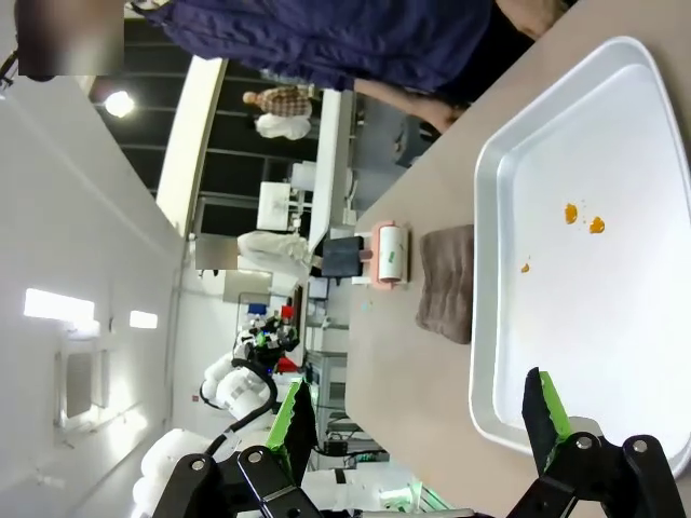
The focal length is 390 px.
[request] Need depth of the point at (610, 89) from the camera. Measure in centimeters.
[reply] 27.0 cm
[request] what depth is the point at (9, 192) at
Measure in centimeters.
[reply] 161.4 cm
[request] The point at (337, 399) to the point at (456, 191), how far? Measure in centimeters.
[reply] 204.8 cm
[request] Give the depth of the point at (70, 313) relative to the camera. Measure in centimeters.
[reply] 251.0 cm
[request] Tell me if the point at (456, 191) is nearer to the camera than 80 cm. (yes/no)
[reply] yes
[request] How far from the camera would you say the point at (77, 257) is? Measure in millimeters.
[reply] 2582 mm
